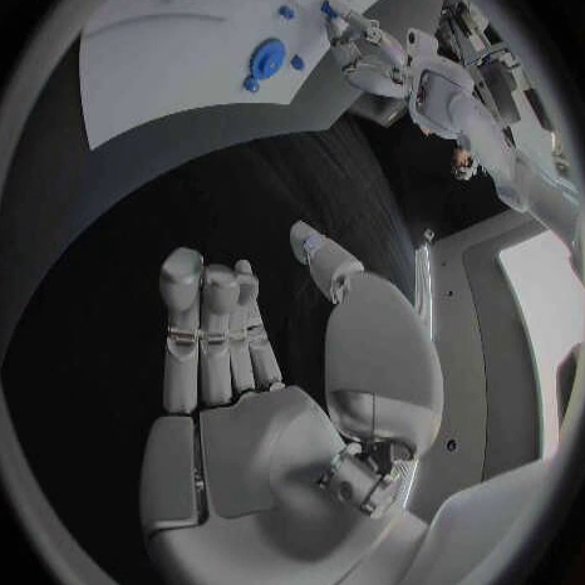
Operator: Could you tell me how far apart the surface at [200, 127] and the surface at [357, 205] really are? Tell me briefly.
Robot: That's roughly 146.2 centimetres.
Operator: Could you tell me how far apart the surface at [167, 131] and the surface at [363, 201] really are? Tell me briefly.
Robot: That's roughly 169.0 centimetres.
Operator: Could you tell me how far apart the surface at [196, 129] and the surface at [217, 121] really are? Tell me briefly.
Robot: That's roughly 4.3 centimetres.
Operator: In this picture, how far from the camera is the surface at [167, 131]? Tell me briefly.
Robot: I'd say 15.3 centimetres.
Operator: Work out which of the surface at [241, 126] and the surface at [217, 121] is closer to the camera. Tell me briefly.
Robot: Pretty sure it's the surface at [217, 121].
